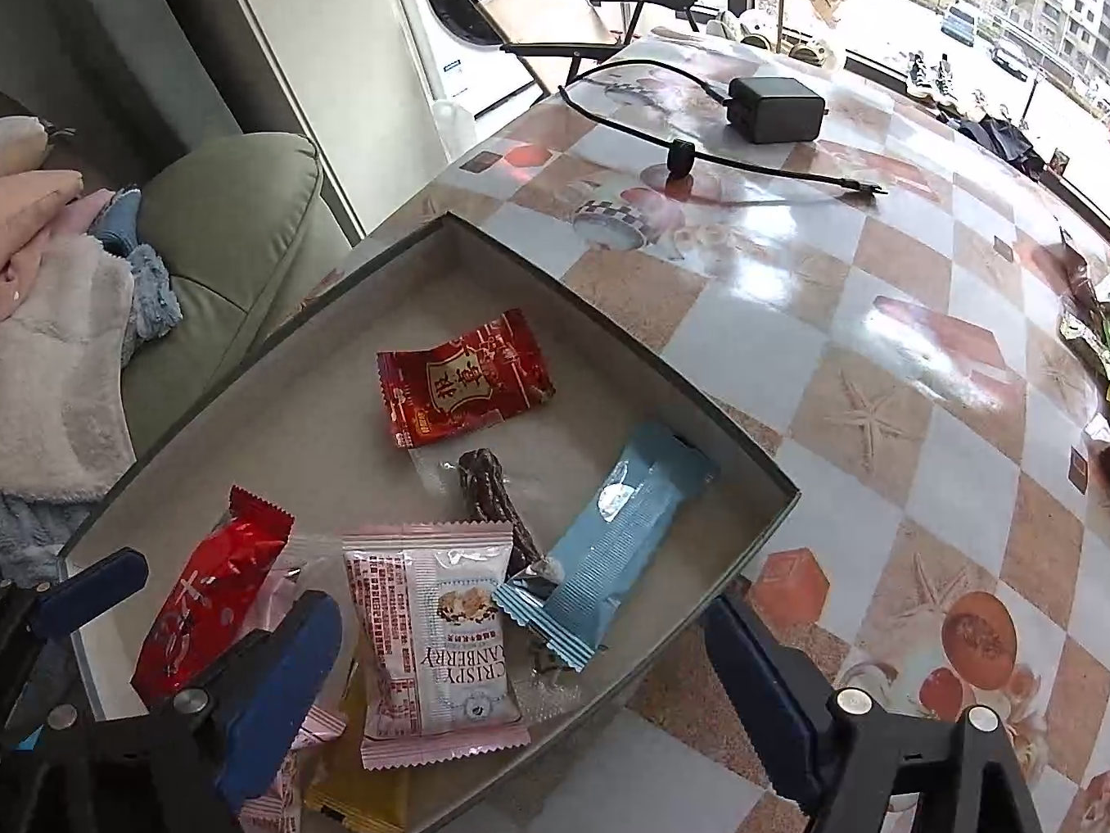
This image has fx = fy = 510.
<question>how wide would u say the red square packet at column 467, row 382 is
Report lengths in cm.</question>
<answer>4 centimetres</answer>
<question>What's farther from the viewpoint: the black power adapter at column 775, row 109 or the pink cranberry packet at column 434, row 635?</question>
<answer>the black power adapter</answer>
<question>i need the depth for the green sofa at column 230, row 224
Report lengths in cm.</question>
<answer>47 centimetres</answer>
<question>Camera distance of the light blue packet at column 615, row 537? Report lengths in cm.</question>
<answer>17 centimetres</answer>
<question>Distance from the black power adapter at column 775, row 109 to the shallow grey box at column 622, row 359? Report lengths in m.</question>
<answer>0.25 metres</answer>
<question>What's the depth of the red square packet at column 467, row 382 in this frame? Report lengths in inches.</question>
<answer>8 inches</answer>
